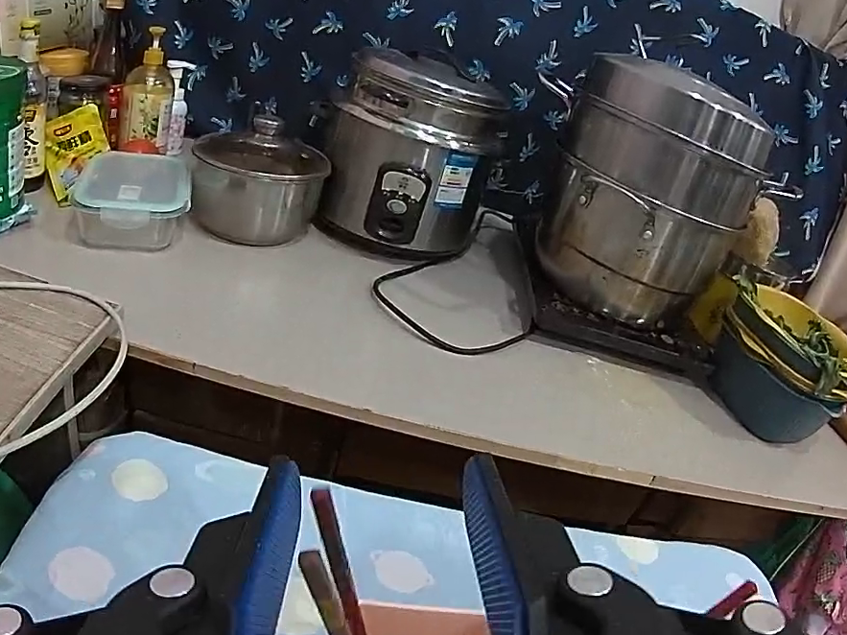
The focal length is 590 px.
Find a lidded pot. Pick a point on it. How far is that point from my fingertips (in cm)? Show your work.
Where the fingertips would meet: at (379, 469), depth ≈ 13.1 cm
Lidded pot: at (259, 183), depth ≈ 71.5 cm
Forward = object depth - fingertip depth = 71.5 - 13.1 = 58.4 cm
Right of the fingertips ≈ -15.1 cm
Down from the fingertips ≈ -19.9 cm
Distance = sqrt(forward^2 + right^2 + down^2) = sqrt(58.4^2 + (-15.1)^2 + (-19.9)^2) = 63.5 cm
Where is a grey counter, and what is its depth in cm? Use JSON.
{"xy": [341, 346], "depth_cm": 61.9}
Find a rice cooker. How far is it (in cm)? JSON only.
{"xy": [412, 154], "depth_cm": 73.7}
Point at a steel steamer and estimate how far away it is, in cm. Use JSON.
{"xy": [652, 193], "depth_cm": 63.7}
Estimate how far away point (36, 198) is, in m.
0.73
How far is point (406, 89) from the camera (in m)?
0.71
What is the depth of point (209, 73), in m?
1.02
